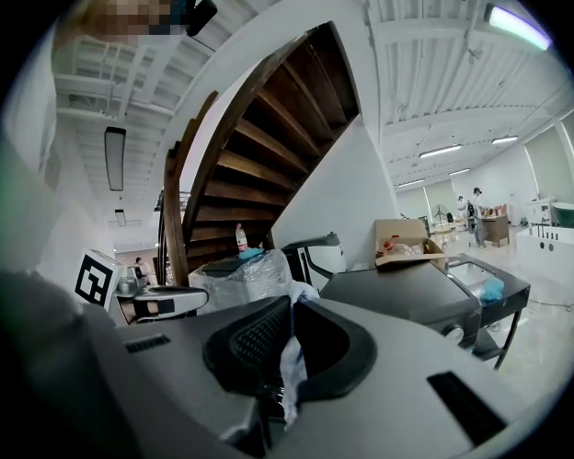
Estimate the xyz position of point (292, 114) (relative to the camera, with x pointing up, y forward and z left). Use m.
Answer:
(1.035, 1.039, -0.035)

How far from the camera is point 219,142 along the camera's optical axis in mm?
792

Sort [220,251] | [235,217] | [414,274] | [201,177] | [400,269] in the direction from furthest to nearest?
[220,251], [235,217], [201,177], [400,269], [414,274]

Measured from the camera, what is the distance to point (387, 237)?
1252mm

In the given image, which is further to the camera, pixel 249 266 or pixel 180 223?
pixel 180 223

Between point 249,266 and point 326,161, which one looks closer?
point 249,266

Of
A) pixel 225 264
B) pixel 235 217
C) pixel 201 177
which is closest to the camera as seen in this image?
pixel 225 264

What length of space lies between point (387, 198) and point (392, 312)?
1.495 m

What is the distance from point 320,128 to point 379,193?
0.996m

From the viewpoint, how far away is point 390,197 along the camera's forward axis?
1.356 metres

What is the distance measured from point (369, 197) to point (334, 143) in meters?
0.812

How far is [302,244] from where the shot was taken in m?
1.353

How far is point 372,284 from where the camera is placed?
0.546 metres

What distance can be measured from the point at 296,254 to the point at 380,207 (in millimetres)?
1116

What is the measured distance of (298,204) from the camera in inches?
74.19

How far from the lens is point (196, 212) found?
104.7cm

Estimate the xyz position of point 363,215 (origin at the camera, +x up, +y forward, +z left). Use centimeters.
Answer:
(16.5, 151.3, -91.2)

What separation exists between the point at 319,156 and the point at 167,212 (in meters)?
1.810

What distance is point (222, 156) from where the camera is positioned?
91.5cm

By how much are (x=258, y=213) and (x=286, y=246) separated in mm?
604

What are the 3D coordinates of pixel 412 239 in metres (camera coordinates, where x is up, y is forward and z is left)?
(-0.102, 1.082, -1.242)

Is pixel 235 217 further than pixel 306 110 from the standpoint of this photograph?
Yes

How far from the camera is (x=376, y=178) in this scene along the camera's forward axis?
4.606 ft
